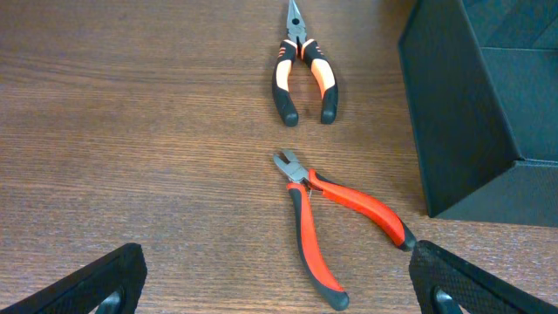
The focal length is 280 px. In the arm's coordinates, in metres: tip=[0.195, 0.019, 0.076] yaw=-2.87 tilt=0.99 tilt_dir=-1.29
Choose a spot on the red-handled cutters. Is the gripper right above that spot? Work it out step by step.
Red-handled cutters: pixel (307, 230)
Spot straight below the gripper: (278, 287)
Offset right in the image ≈ 0.018 m
Offset up in the image ≈ 0.032 m
Image right, in the arm's axes = (cos(yaw), sin(yaw)) = (cos(-2.87), sin(-2.87)) = (-0.963, -0.268)
Image up, in the arm's axes = (-sin(yaw), cos(yaw)) = (0.268, -0.963)
Move = offset right × image right + offset up × image up = 0.018 × (-0.963, -0.268) + 0.032 × (0.268, -0.963) = (-0.009, -0.036) m
Target = tip + move = (0.195, 0.019) + (-0.009, -0.036) = (0.186, -0.017) m
Distance to move = √((-0.009)² + (-0.036)²) = 0.037 m
Lined up (within 0.02 m)? 0.037 ≥ 0.02, so no
